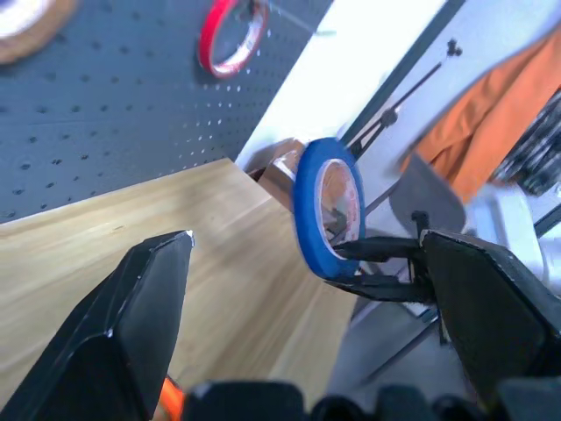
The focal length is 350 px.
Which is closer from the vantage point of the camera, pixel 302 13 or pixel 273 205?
pixel 302 13

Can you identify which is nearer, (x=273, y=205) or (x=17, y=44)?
(x=17, y=44)

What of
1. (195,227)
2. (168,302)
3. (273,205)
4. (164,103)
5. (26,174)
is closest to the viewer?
(168,302)

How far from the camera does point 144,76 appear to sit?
10.82 inches

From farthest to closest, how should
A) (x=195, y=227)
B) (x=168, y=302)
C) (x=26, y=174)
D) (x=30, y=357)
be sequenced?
(x=195, y=227) → (x=26, y=174) → (x=30, y=357) → (x=168, y=302)

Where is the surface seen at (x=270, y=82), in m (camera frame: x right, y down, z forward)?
(-0.015, -0.186, 0.497)

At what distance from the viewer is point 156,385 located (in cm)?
7.5

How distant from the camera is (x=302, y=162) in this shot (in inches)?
9.48

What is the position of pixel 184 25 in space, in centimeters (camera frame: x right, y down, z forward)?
(-7.7, -14.9, 27.5)

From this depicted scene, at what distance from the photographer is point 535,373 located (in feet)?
0.21

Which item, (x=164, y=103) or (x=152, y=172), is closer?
(x=164, y=103)

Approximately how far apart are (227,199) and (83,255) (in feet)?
0.71

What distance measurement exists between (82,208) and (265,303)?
20.1 centimetres

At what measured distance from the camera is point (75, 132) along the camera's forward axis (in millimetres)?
259

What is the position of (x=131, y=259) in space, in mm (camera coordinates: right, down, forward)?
(-33, 10, 76)

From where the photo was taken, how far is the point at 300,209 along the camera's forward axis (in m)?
0.23

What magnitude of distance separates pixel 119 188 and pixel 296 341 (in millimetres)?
243

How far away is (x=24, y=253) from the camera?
251 millimetres

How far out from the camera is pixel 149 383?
0.07 metres

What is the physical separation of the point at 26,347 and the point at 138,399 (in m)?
0.20

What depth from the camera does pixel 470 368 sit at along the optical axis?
80mm

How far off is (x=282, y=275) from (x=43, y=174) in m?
0.27

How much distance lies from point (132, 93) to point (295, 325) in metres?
0.28
